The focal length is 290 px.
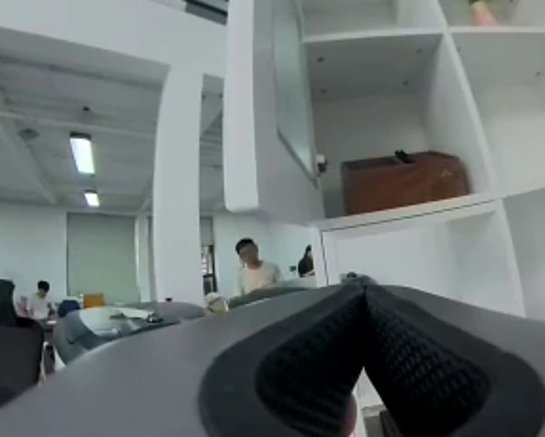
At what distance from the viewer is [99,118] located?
8.459 feet

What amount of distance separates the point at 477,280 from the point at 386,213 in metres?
0.255

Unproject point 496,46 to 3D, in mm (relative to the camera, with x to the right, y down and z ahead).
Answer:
(451, -343, 394)

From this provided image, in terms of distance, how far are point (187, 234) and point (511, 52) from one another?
63.13 inches

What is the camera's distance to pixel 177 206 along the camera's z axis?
5.272 ft

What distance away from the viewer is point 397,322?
91 mm

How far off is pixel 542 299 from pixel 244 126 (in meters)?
1.232

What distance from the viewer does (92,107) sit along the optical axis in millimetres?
2369

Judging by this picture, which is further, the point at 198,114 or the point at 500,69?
the point at 198,114

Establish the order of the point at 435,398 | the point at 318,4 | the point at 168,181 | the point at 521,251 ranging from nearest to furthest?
1. the point at 435,398
2. the point at 318,4
3. the point at 521,251
4. the point at 168,181

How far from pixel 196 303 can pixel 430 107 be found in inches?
56.75

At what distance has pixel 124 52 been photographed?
146.6 centimetres

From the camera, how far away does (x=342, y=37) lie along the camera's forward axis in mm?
418

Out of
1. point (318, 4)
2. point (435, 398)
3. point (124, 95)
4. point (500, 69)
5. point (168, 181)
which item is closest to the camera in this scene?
point (435, 398)

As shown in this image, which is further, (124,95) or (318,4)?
(124,95)

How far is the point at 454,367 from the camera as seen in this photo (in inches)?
2.48

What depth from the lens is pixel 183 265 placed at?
5.165 ft

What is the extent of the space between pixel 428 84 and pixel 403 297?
1.895ft

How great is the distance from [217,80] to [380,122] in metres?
1.516

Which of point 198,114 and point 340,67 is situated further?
point 198,114

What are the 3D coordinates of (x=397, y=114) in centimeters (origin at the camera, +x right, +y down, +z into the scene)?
(29.4, -24.2, 60.4)

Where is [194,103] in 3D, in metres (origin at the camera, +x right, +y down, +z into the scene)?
(-0.497, -0.668, 1.682)

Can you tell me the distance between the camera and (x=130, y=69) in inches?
64.64
